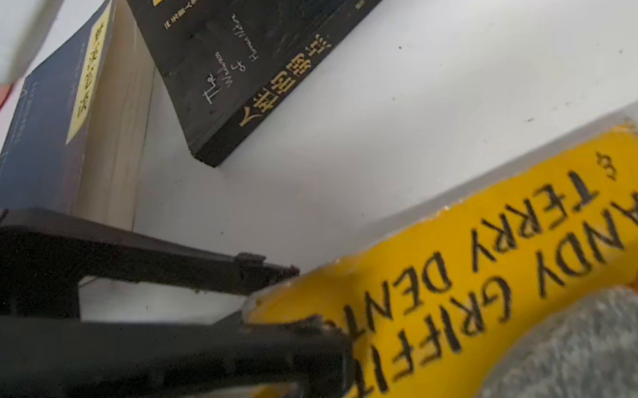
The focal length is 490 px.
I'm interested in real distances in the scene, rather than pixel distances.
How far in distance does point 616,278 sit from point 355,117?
11.9 centimetres

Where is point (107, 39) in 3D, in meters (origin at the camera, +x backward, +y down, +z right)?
(-0.297, -0.083, -0.109)

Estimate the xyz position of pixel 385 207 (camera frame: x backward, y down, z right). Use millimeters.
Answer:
(-174, 3, 24)

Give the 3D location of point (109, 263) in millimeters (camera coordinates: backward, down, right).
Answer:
(-162, 15, -55)

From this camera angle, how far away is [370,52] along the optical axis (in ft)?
0.677

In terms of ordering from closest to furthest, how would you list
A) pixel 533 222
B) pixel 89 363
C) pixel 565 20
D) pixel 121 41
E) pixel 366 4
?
pixel 89 363 → pixel 533 222 → pixel 565 20 → pixel 366 4 → pixel 121 41

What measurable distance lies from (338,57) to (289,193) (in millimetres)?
59

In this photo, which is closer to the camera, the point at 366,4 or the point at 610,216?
the point at 610,216

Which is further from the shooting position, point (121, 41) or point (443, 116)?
point (121, 41)

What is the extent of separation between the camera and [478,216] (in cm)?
13.0

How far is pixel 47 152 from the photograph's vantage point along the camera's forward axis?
0.931 ft

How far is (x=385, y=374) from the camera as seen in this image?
0.442 feet

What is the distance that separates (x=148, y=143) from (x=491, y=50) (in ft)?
0.613

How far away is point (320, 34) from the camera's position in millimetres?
214

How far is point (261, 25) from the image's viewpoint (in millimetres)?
237

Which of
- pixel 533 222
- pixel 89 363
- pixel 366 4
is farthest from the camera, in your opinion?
pixel 366 4

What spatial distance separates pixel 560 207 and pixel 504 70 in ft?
0.203

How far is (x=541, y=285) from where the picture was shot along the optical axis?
0.115m

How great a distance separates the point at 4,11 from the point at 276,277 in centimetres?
10.0

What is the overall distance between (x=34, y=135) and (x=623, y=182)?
29.2 cm

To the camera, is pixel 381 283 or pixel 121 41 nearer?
pixel 381 283

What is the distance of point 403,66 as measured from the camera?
0.192 meters

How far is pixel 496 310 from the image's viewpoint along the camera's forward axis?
12.1 cm
